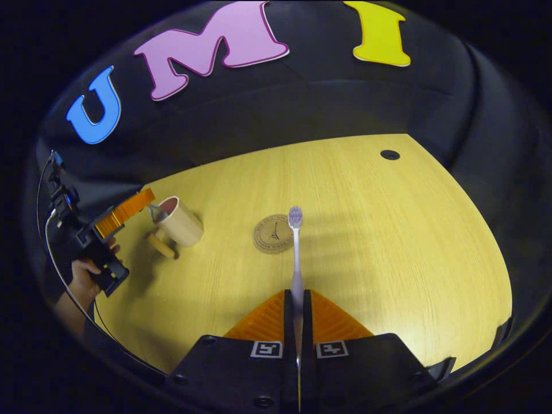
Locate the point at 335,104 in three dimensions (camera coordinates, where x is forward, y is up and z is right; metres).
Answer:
(0.410, 0.318, 0.154)

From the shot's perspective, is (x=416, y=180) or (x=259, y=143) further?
(x=259, y=143)

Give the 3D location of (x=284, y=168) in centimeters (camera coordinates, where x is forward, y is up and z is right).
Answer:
(49.2, 12.0, 2.2)

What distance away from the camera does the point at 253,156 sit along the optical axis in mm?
584

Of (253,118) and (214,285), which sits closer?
(214,285)

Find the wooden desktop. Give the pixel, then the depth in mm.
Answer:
(369, 230), 295 mm

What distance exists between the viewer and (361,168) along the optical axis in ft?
1.352

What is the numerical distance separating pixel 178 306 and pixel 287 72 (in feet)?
2.048

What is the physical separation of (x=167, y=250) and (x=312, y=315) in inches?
13.41

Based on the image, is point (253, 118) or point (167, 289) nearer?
point (167, 289)

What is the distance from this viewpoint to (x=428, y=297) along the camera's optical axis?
6.84 inches

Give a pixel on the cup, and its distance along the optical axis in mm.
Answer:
(183, 222), 339 mm

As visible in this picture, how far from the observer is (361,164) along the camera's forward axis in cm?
42.3

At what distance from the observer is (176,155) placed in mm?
550

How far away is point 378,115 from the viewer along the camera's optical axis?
1.389ft

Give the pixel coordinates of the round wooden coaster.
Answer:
[273,234]

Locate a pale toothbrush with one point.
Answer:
[296,244]

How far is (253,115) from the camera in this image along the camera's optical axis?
0.445 metres

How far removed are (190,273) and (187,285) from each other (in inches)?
1.19

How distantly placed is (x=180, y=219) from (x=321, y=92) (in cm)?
47.2

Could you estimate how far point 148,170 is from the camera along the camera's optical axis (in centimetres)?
58.8
